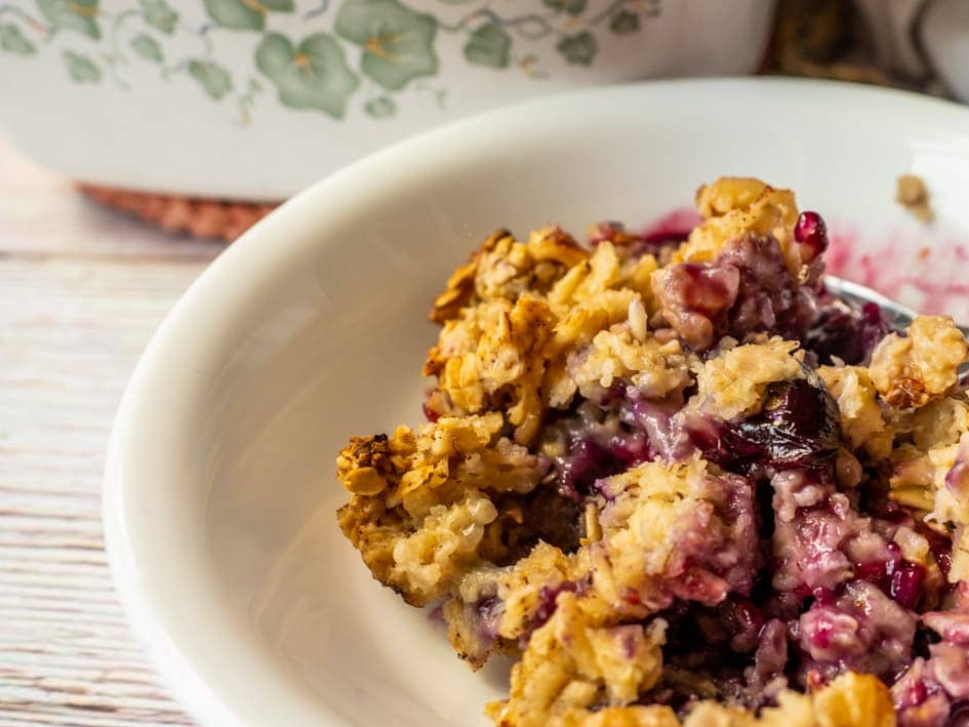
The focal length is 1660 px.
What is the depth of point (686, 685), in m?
0.20
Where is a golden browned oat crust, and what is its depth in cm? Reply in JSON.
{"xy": [651, 510], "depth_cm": 20.4}
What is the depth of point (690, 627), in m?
0.21
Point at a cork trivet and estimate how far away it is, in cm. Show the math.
Pixel: (184, 210)
Edge pixels: (82, 191), (257, 220)
Size in pixels = √((257 - 82)² + (220 - 191)²) = 177 px
True size ≈ 3.3 cm
Distance = focal length × true size / size in pixels = 1660 × 3.3 / 177 = 30.9 cm
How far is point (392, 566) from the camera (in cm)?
21.4
